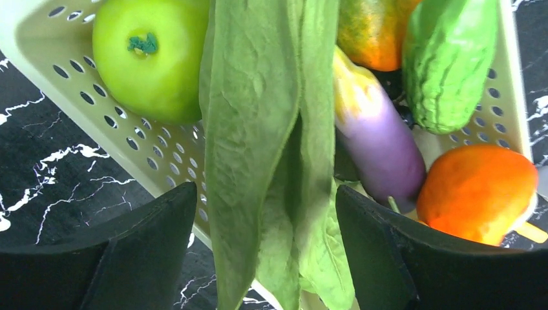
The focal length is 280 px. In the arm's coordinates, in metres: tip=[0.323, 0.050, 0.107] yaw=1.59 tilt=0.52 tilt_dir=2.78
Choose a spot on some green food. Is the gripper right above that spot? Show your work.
Green food: at (450, 43)
Where the gripper would land: (264, 190)
Gap right in the image ≈ 0.087 m
Gap up in the image ≈ 0.073 m
Image right, in the arm's axes = (cos(yaw), sin(yaw)) = (cos(1.59), sin(1.59)) = (-0.019, 1.000)
Image up, in the arm's axes = (-sin(yaw), cos(yaw)) = (-1.000, -0.019)
Move = gap right × image right + gap up × image up = 0.087 × (-0.019, 1.000) + 0.073 × (-1.000, -0.019) = (-0.075, 0.086) m
Target = tip + move = (0.323, 0.050) + (-0.075, 0.086) = (0.248, 0.136) m
Distance to move = √((-0.075)² + 0.086²) = 0.114 m
Lined up (within 0.02 m)? 0.114 ≥ 0.02, so no
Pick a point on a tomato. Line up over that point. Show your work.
Tomato: at (149, 31)
Where the gripper would land: (264, 190)
Gap right in the image ≈ -0.049 m
Gap up in the image ≈ 0.078 m
Image right, in the arm's axes = (cos(yaw), sin(yaw)) = (cos(1.59), sin(1.59)) = (-0.019, 1.000)
Image up, in the arm's axes = (-sin(yaw), cos(yaw)) = (-1.000, -0.019)
Move = gap right × image right + gap up × image up = -0.049 × (-0.019, 1.000) + 0.078 × (-1.000, -0.019) = (-0.077, -0.050) m
Target = tip + move = (0.323, 0.050) + (-0.077, -0.050) = (0.246, 0.000) m
Distance to move = √((-0.077)² + (-0.050)²) = 0.092 m
Lined up to begin with (within 0.02 m)? 0.092 ≥ 0.02, so no
